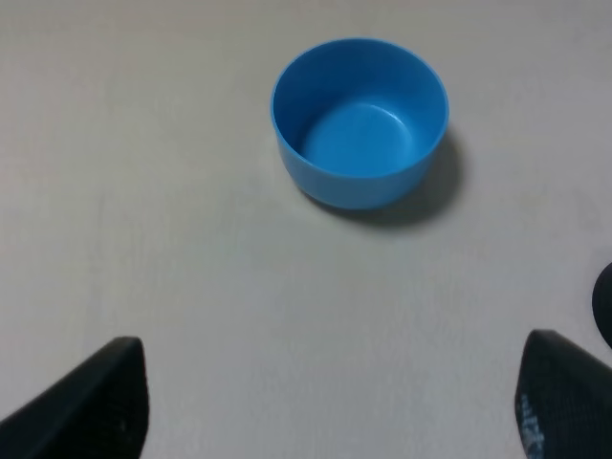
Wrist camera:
Left/right offset of the bowl seen at x=360, y=119 with respect to the end effector? Report lengths in mm.
=> Right by 36mm.
Depth reading at the bowl seen at x=360, y=119? Report lengths in mm.
=> Approx. 434mm.
